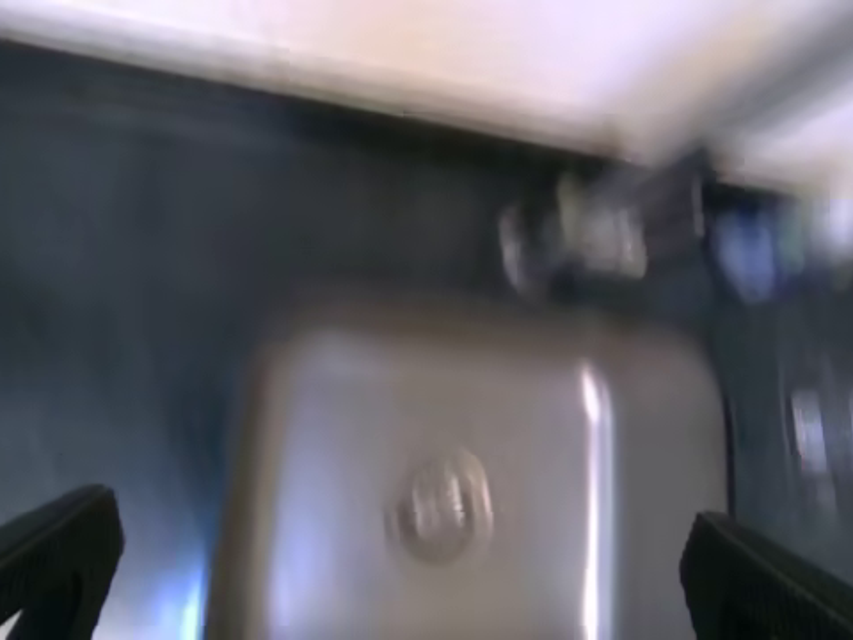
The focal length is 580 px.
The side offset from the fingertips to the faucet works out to 144 millimetres right.
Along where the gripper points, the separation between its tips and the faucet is 350 millimetres.
